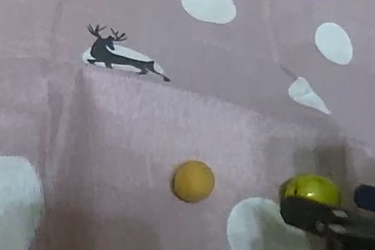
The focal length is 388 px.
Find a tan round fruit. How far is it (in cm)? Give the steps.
Pixel: (193, 181)
Endpoints: (176, 197), (208, 166)
Apparent span = √((208 - 176)² + (197 - 166)²) = 45 px
True span ≈ 2.9 cm
Depth = focal length · true span / apparent span = 388 · 2.9 / 45 = 25.0 cm
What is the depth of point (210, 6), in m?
0.432
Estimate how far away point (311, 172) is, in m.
0.322
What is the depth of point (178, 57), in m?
0.344
